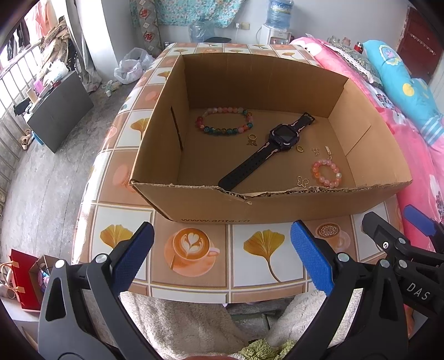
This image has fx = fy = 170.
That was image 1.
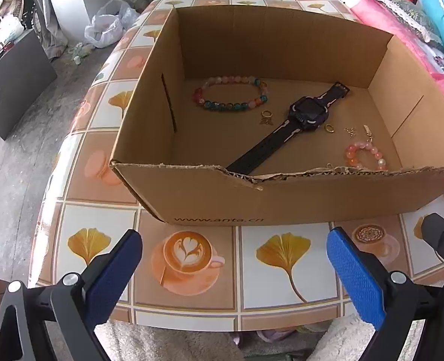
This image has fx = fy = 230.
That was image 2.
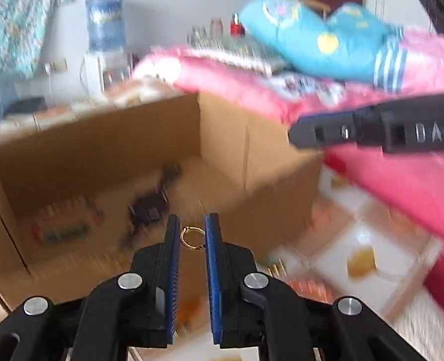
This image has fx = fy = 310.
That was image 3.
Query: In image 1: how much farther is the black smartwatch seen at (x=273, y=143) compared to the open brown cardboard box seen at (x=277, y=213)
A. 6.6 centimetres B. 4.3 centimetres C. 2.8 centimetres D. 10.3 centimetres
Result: D.
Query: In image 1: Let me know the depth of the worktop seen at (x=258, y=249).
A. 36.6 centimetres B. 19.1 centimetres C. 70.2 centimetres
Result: B.
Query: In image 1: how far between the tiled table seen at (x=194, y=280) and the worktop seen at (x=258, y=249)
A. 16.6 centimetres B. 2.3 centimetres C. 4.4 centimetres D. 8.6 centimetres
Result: D.
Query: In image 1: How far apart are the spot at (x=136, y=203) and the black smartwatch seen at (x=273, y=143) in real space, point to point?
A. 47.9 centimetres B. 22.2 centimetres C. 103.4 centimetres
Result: B.
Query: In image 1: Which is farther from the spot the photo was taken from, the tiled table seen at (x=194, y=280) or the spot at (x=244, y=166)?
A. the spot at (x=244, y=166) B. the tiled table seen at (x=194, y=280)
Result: A.
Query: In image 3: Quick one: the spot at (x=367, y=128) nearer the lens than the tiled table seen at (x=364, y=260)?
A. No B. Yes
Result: B.
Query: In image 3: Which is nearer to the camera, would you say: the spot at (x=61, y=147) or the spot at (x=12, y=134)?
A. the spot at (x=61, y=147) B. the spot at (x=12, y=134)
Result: A.
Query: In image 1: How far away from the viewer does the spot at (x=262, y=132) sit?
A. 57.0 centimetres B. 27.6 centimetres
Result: B.
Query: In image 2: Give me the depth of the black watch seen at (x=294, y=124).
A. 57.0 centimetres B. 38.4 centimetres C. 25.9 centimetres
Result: C.
